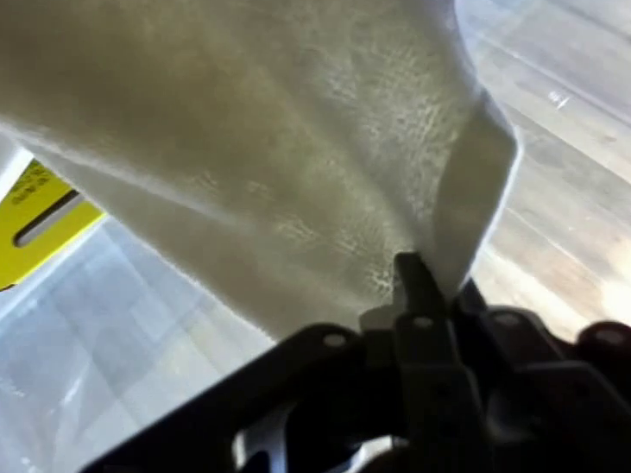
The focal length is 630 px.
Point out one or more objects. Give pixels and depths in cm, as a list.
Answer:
- white towel (244, 77): 17.2 cm

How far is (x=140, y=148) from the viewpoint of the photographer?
0.573 feet

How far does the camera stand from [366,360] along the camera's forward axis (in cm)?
12.3

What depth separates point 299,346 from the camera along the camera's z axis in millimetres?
119

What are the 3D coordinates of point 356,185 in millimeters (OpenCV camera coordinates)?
(11, -14, 168)

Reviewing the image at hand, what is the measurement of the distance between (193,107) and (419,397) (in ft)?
0.359

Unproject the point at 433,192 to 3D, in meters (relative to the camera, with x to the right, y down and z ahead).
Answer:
(0.030, -0.011, 0.161)

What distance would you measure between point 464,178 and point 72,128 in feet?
0.347

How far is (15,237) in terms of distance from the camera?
472 millimetres

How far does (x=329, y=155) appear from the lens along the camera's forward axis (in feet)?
0.558

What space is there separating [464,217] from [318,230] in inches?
1.57

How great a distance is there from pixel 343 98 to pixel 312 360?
80mm

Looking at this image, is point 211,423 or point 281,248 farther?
point 281,248

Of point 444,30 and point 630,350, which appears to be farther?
point 444,30

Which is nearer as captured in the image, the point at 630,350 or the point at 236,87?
the point at 630,350

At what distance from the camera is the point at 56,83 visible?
0.560 feet

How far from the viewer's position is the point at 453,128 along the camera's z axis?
159 mm

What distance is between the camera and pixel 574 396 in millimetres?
97
